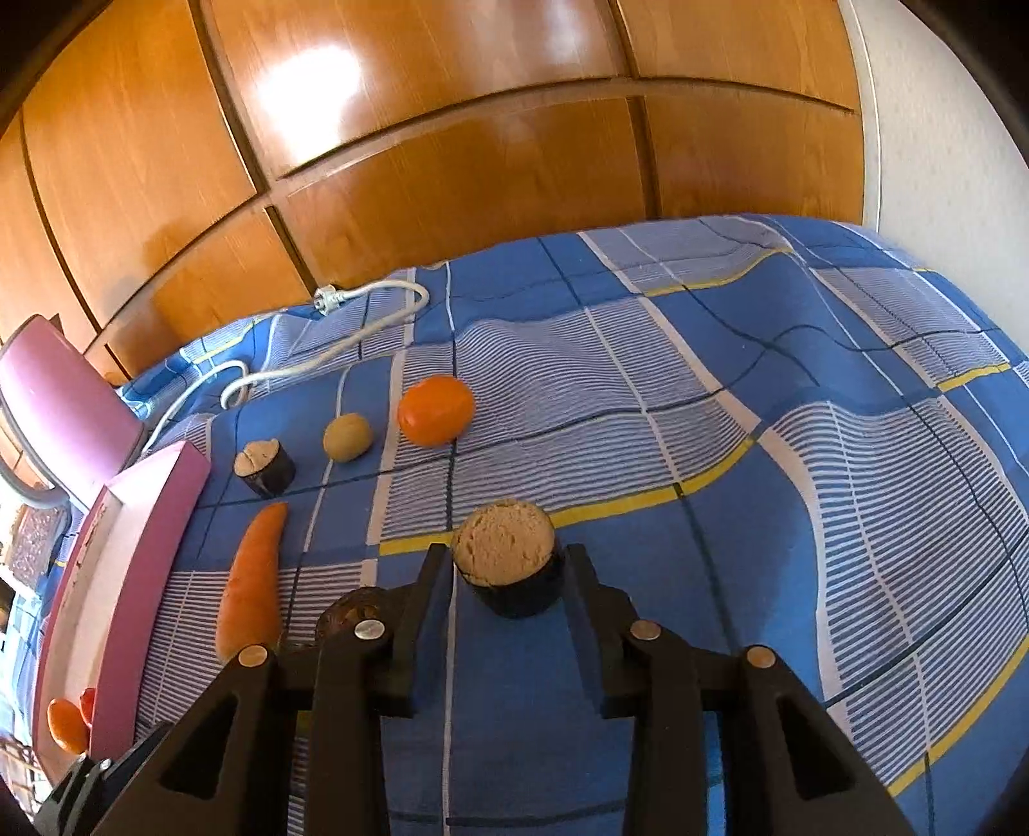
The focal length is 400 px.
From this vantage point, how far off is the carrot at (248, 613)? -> 12.7 cm
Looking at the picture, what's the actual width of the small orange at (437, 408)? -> 3.9 cm
